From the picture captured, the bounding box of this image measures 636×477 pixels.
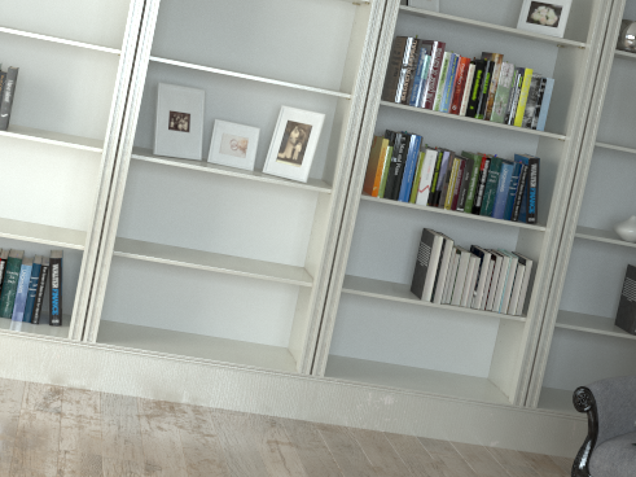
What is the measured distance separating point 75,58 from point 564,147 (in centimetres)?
214

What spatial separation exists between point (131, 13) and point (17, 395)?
5.14 ft

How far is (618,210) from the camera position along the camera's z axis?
5.48m

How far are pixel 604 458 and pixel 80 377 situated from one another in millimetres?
2068

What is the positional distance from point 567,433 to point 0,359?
2475 millimetres

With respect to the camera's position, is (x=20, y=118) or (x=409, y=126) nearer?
(x=20, y=118)

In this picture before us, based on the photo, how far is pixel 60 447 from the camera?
4.08 meters

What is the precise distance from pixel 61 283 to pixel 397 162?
1.50 metres

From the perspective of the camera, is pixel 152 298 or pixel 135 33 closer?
pixel 135 33

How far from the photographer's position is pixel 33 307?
15.8ft

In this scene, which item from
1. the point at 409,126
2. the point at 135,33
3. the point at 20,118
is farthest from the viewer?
the point at 409,126

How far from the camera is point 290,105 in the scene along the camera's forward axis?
5081 mm

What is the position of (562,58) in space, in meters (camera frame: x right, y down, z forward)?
(1.11, -0.82, 5.21)

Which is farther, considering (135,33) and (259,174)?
(259,174)

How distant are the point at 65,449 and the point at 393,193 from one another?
1747 millimetres

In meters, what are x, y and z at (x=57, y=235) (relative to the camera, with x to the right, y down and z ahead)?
(-1.09, -0.01, 4.80)

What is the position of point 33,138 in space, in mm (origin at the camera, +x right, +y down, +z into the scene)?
(-1147, -403, 4564)

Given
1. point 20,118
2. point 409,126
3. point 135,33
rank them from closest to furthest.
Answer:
1. point 135,33
2. point 20,118
3. point 409,126

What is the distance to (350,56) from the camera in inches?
197

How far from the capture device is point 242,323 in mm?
5229

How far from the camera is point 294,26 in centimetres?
501

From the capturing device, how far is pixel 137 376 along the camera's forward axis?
15.7 feet

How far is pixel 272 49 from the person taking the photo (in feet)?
16.5
